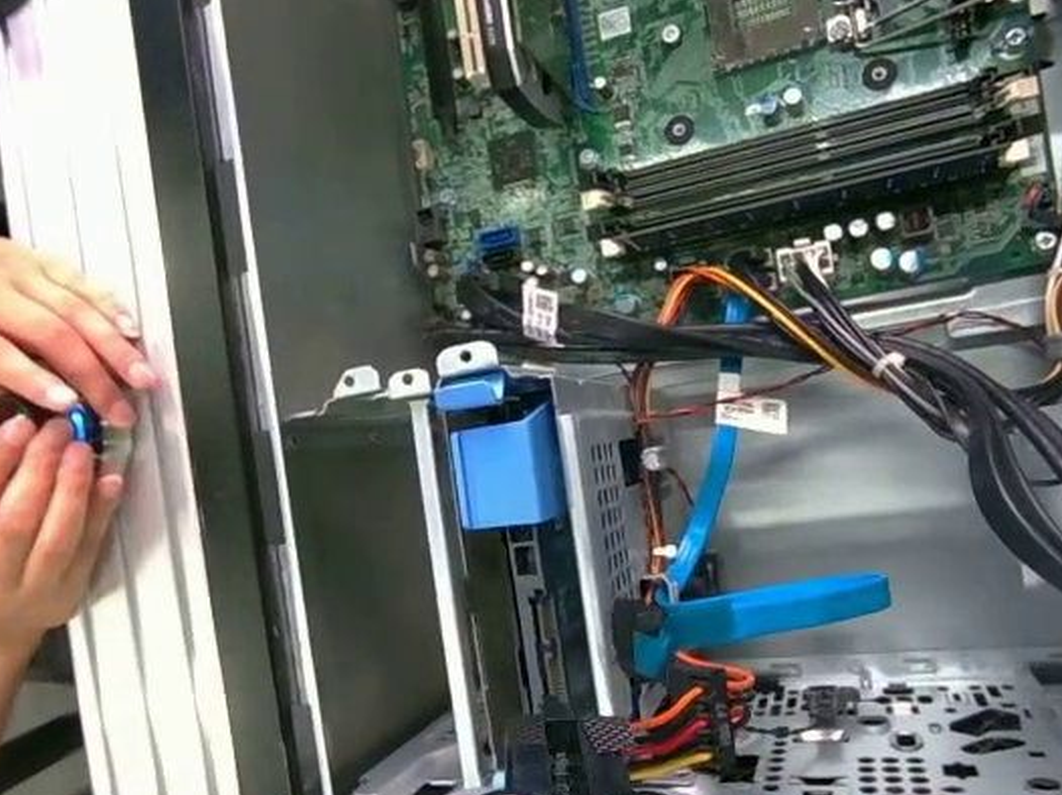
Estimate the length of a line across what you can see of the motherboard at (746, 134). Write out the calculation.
Real size ≈ 25.1 cm
Edges: (412, 134), (1044, 134)
Apparent size = 1044 - 412 = 632 px
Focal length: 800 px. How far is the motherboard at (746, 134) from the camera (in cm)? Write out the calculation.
Depth = focal length * real size / apparent size = 800 * 25.1 / 632 = 31.8 cm
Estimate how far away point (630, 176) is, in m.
0.326
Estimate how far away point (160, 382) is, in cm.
46.3
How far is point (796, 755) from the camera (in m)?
0.262
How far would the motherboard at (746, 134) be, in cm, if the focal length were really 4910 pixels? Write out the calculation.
Depth = focal length * real size / apparent size = 4910 * 25.1 / 632 = 195.0 cm
